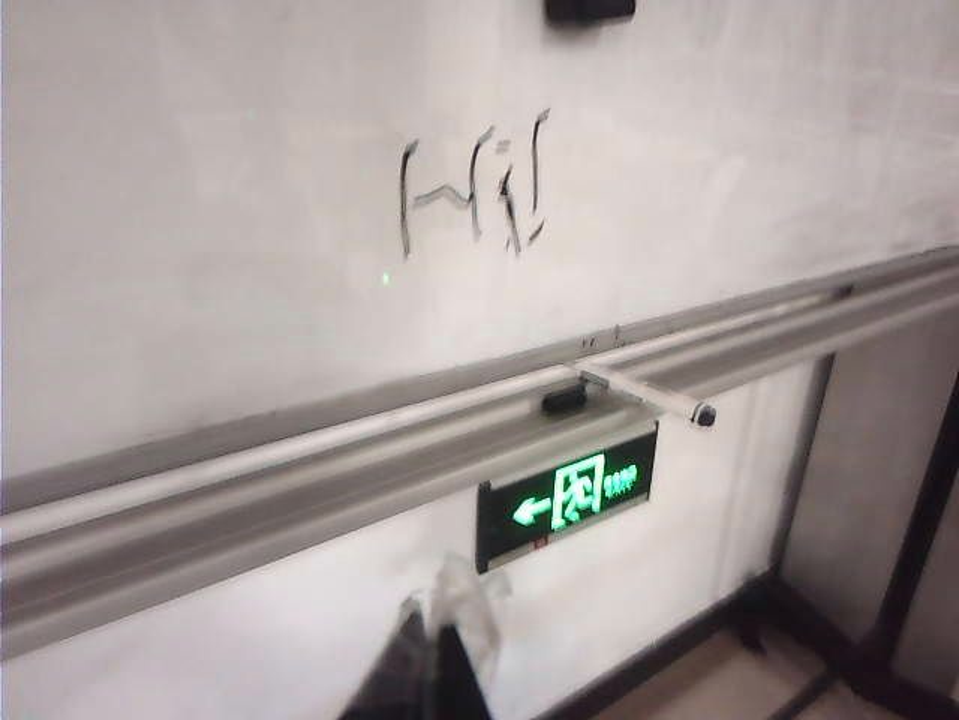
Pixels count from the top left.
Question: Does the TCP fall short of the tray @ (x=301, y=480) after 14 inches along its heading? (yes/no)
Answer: No.

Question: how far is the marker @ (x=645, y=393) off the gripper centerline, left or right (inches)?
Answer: 4.7 inches to the right.

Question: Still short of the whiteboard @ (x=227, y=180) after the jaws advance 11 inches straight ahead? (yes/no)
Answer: No.

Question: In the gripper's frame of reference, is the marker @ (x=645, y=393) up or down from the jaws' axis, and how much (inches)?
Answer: 2.7 inches down.

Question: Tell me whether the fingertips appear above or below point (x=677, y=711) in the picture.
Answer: Above.

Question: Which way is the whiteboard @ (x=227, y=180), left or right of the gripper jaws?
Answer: Left.

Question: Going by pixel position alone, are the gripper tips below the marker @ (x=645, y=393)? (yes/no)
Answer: Yes.

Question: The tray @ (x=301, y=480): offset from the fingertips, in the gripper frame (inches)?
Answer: 3.9 inches to the left, then 2.7 inches down, then 6.5 inches forward.

